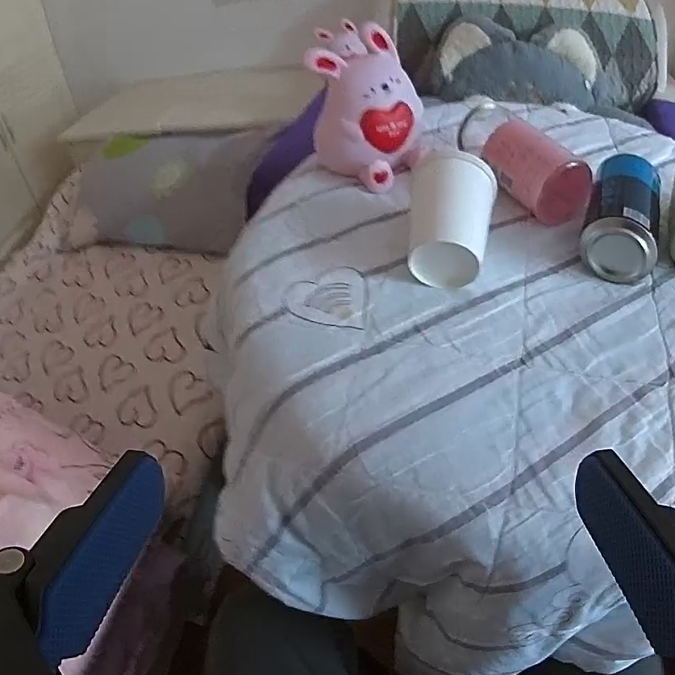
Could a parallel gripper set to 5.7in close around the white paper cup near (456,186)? yes
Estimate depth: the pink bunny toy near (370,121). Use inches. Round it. 18in
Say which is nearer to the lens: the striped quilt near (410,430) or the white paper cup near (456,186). the striped quilt
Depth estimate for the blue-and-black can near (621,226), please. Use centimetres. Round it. 34cm
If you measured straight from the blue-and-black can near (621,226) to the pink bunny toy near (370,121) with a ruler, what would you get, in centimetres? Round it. 25cm
